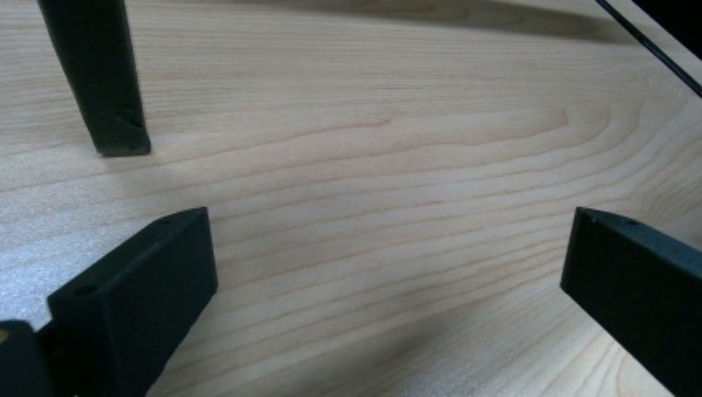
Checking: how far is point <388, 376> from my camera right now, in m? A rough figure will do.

The depth is 0.11 metres.

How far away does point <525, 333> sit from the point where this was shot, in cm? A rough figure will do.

13 centimetres.

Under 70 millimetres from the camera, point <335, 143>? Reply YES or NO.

NO

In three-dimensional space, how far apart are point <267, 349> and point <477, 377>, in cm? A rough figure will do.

I'd say 7 centimetres.

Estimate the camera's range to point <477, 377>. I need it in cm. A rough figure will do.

The depth is 12 centimetres.

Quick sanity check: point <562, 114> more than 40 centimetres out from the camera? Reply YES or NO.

NO

